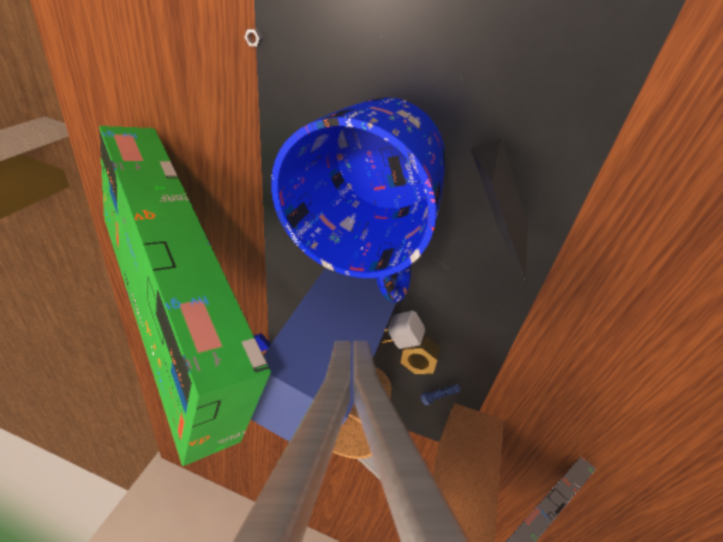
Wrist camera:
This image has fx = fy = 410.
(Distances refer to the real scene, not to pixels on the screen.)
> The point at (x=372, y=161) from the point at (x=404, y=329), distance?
15 cm
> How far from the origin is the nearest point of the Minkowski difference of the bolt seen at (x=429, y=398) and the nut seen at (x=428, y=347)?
3 cm
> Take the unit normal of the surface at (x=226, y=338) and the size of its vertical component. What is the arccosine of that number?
90°
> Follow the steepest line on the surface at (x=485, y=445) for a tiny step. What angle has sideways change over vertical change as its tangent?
0°
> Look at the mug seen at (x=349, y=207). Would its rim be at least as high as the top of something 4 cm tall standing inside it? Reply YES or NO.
YES
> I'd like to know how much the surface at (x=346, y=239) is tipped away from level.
84°
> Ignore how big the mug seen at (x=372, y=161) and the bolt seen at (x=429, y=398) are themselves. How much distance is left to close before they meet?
15 cm
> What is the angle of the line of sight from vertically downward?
40°
